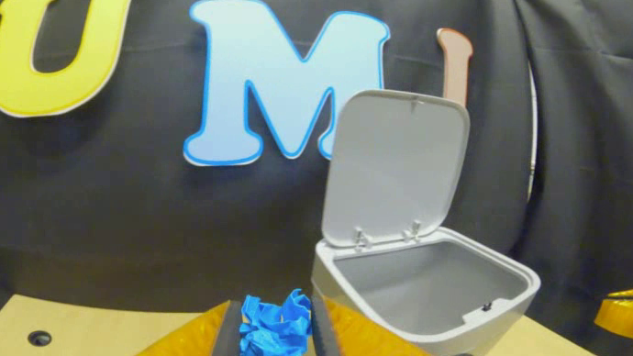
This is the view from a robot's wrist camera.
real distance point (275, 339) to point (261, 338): 0.3 inches.
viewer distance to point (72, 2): 11.8 inches.
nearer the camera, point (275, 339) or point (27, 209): Point (275, 339).
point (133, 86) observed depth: 15.5 inches.
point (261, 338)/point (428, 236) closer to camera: Point (261, 338).
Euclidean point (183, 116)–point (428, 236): 18.1 inches.
